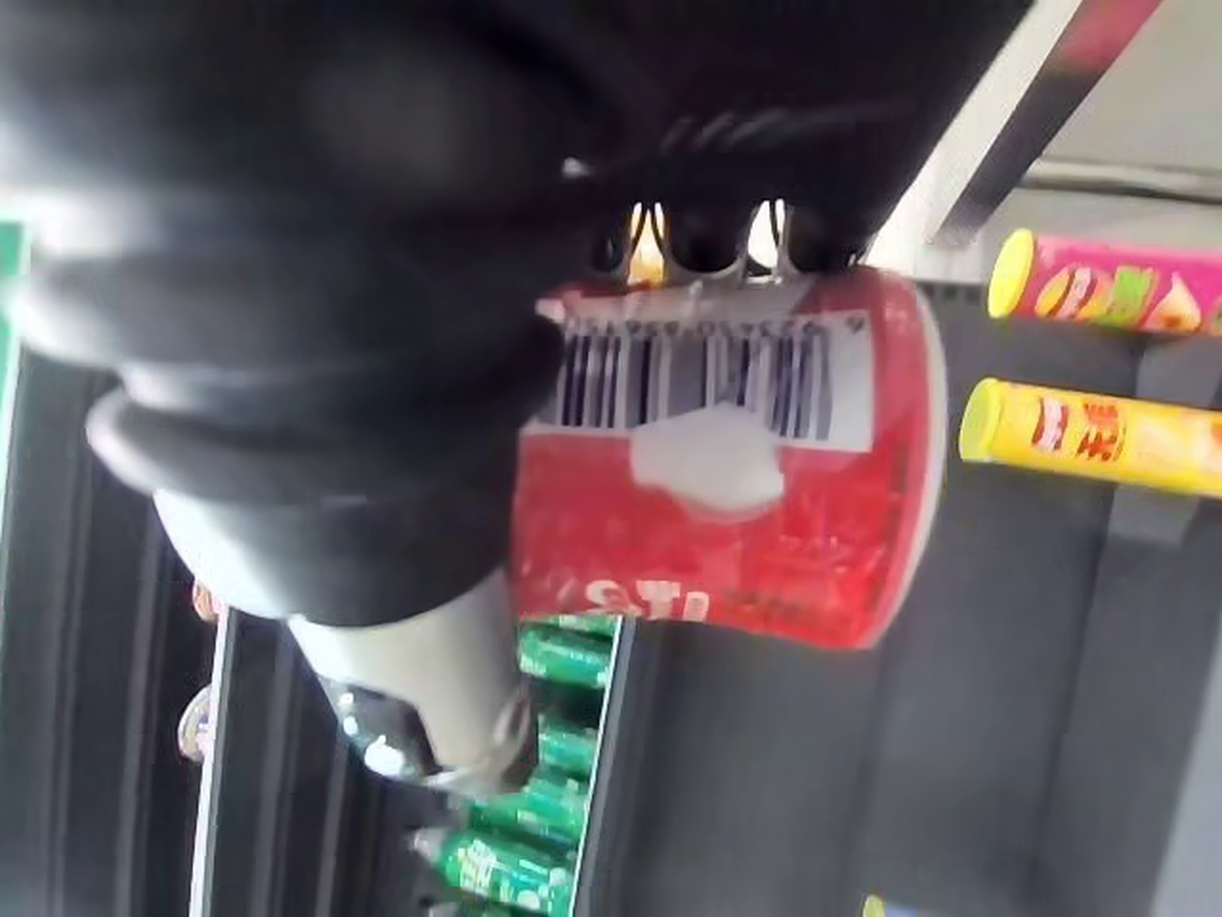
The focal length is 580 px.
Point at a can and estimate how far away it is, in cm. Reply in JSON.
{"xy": [1051, 277], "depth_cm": 38.7}
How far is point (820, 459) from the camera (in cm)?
8.5
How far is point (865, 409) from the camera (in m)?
0.083
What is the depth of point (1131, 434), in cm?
37.8
